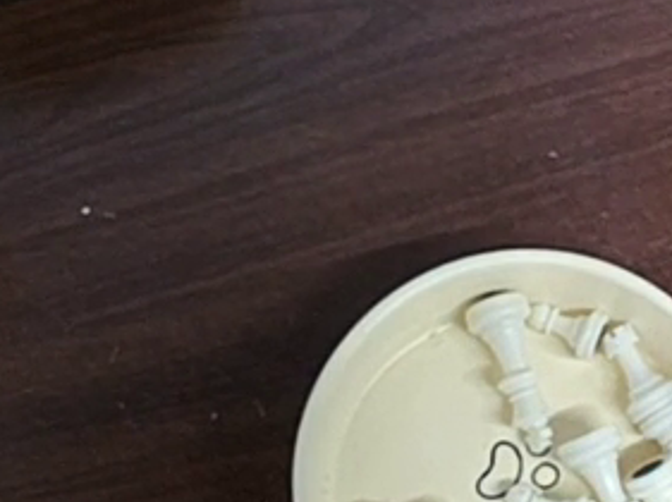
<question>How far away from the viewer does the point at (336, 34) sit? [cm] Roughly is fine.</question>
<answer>31 cm.</answer>
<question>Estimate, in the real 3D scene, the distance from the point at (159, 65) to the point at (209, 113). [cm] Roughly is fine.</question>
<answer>3 cm.</answer>
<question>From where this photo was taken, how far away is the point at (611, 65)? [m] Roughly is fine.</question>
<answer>0.30 m.</answer>
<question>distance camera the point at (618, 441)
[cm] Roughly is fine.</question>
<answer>21 cm.</answer>
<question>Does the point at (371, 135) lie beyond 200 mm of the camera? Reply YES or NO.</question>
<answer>YES.</answer>
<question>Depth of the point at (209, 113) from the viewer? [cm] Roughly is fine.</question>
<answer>30 cm.</answer>
